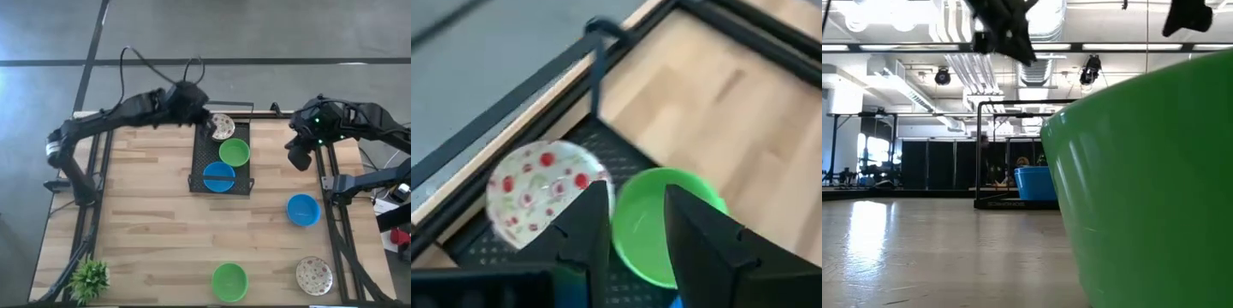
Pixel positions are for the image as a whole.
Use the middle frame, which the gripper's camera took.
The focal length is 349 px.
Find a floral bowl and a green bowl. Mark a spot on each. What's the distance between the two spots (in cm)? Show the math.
Floral bowl: at (537, 190), depth ≈ 38.5 cm
Green bowl: at (652, 230), depth ≈ 38.3 cm
Gap in the image plane ≈ 13.4 cm
Depth gap = 38.5 - 38.3 = 0.2 cm
Total distance = √(gap in the image plane² + depth gap²) = √(13.4² + 0.2²) = 13.4 cm
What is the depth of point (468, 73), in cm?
152.8
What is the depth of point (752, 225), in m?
0.405
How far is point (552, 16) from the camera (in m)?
1.756
